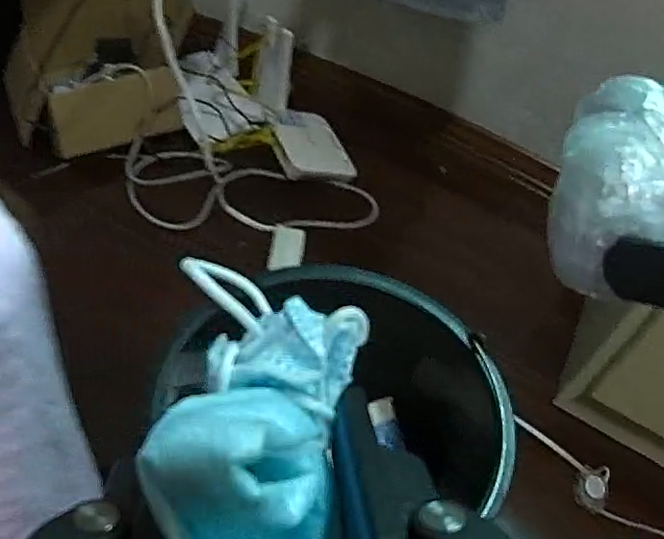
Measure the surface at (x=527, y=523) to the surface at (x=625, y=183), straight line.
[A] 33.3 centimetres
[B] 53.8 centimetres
[B]
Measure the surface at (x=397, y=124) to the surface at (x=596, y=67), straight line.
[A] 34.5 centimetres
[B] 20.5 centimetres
[A]
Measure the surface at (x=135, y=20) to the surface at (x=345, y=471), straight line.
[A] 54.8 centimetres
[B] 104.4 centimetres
[B]
